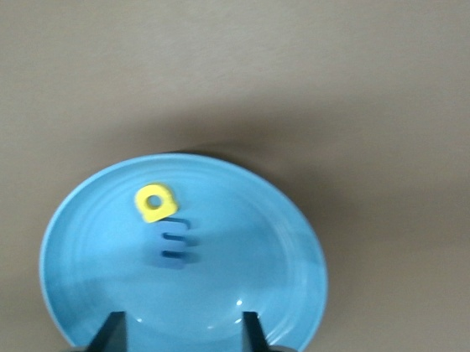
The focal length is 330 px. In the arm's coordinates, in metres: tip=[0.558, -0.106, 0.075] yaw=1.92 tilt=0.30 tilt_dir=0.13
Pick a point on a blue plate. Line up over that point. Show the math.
Blue plate: at (247, 253)
Spot straight below the gripper: (196, 252)
Gap right in the image ≈ 0.036 m
Gap up in the image ≈ 0.001 m
Image right, in the arm's axes = (cos(yaw), sin(yaw)) = (cos(1.92), sin(1.92)) = (-0.342, 0.940)
Image up, in the arm's axes = (-sin(yaw), cos(yaw)) = (-0.940, -0.342)
Move = gap right × image right + gap up × image up = 0.036 × (-0.342, 0.940) + 0.001 × (-0.940, -0.342) = (-0.013, 0.033) m
Target = tip + move = (0.558, -0.106) + (-0.013, 0.033) = (0.545, -0.073) m
Distance to move = √((-0.013)² + 0.033²) = 0.035 m
Lined up already (within 0.02 m)? 0.035 ≥ 0.02, so no
